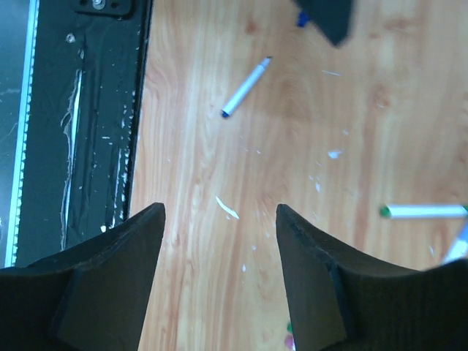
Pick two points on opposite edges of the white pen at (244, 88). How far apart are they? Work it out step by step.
Actual size ≈ 8.9 cm
Edges: (223, 116), (270, 56)
Size in the image = √((270 − 223)² + (116 − 56)²) = 76 px
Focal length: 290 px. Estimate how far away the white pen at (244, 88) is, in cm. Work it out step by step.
Depth = focal length × actual size ÷ size in the image = 290 × 8.9 ÷ 76 = 34.0 cm
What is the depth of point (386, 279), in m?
0.04
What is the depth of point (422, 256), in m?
0.33
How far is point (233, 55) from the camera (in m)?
0.33
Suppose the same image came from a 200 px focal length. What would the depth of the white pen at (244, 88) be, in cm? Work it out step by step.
Depth = focal length × actual size ÷ size in the image = 200 × 8.9 ÷ 76 = 23.4 cm
